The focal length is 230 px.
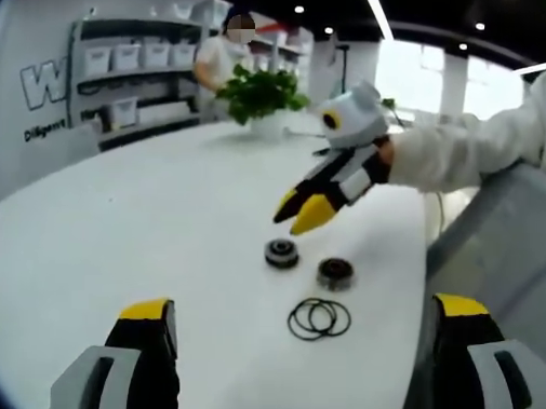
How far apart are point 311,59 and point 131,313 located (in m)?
5.679

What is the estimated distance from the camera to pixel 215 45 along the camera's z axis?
1257 mm

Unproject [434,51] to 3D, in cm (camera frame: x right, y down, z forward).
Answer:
(345.0, -340.8, 327.3)

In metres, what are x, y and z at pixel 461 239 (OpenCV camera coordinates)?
(0.271, 0.055, 0.250)

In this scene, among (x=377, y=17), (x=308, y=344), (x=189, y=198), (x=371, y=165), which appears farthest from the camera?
(x=377, y=17)

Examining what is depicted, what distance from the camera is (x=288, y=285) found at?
0.252m

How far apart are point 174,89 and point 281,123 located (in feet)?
7.833

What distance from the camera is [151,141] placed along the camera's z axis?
0.946m

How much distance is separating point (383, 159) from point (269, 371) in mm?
257

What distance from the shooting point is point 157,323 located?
0.080m

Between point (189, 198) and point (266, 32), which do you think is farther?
point (266, 32)

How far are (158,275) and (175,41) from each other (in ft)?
9.743

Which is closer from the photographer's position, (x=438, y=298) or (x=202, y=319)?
(x=438, y=298)

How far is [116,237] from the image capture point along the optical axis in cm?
31.4

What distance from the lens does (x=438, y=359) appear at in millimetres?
56

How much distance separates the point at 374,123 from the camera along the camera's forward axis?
230 millimetres

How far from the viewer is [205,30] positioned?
1959 mm

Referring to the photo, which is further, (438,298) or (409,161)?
(409,161)

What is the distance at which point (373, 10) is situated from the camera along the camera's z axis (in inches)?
97.17

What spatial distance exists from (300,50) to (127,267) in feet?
15.485

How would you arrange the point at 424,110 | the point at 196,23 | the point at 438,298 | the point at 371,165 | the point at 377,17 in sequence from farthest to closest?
the point at 424,110 > the point at 377,17 > the point at 196,23 > the point at 371,165 > the point at 438,298

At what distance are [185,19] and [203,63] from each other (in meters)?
1.155

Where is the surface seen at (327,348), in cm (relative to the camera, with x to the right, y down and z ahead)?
(4.6, 13.4, 17.8)
